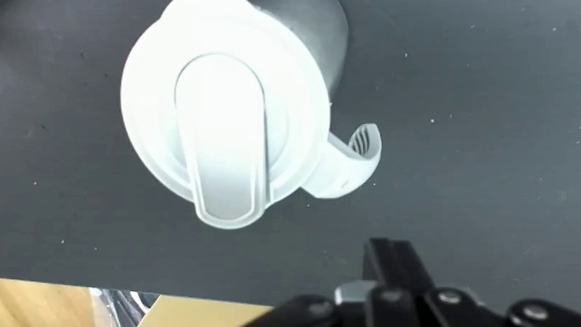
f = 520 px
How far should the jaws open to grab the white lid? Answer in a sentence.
A grasp on the white lid requires a jaw opening of about 0.088 metres.

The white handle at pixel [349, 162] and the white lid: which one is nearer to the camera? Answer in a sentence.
For the white handle at pixel [349, 162] versus the white lid, closer to the camera is the white lid.

